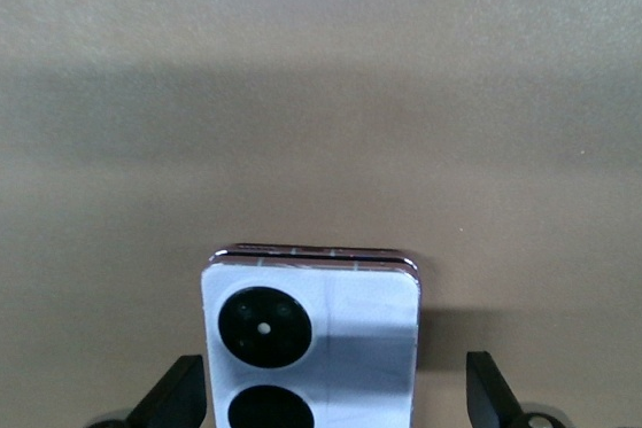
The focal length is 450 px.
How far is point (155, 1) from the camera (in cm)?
13.3
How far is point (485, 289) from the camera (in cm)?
15.9
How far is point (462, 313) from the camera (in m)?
0.162
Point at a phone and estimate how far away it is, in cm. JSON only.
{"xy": [312, 326], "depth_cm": 14.1}
